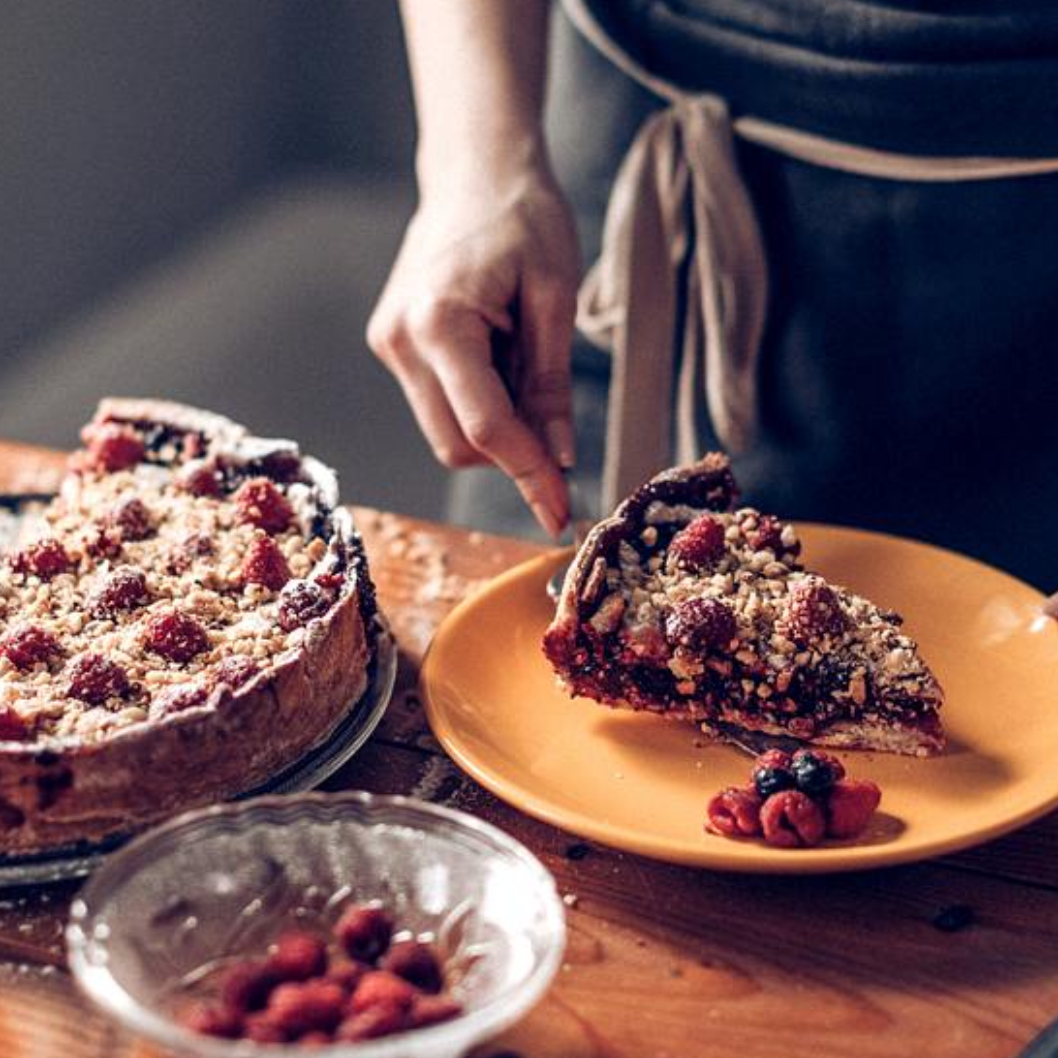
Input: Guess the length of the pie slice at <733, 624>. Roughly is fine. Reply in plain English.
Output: Probably 14 centimeters.
